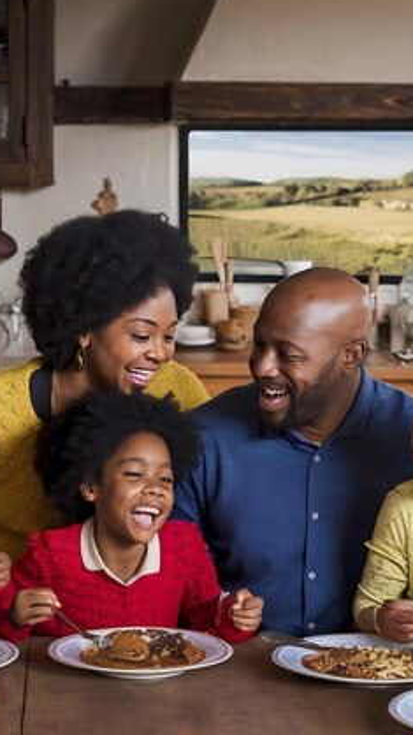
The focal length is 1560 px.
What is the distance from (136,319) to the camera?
2.83 metres

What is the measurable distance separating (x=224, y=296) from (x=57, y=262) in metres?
2.67

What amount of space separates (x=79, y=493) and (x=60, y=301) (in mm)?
371

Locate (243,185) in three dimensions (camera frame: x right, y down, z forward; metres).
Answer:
(0.14, -0.67, 5.72)

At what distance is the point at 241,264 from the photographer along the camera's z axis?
5.77 m

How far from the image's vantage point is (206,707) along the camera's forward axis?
1.97 metres

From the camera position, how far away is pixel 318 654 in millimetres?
2126

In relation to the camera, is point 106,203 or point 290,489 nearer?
point 290,489

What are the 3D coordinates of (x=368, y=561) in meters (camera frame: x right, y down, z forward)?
(0.26, 0.32, 2.54)

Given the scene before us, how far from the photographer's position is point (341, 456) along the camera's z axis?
2.80m

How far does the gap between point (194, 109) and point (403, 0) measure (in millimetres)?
826

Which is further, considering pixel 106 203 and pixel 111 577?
pixel 106 203

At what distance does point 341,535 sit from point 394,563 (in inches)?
10.9

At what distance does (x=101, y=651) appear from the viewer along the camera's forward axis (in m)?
2.17

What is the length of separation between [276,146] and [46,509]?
3018mm

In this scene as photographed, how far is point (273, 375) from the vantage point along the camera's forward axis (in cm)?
274

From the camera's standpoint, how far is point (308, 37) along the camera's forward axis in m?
5.35

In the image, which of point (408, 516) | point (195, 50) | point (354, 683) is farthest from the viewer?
point (195, 50)

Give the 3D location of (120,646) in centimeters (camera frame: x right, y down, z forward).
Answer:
(-12, 38, 214)

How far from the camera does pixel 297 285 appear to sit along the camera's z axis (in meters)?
2.78

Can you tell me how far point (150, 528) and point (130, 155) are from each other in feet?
10.8

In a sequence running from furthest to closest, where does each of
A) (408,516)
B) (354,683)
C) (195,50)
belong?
(195,50) → (408,516) → (354,683)

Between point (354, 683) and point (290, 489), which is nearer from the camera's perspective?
point (354, 683)
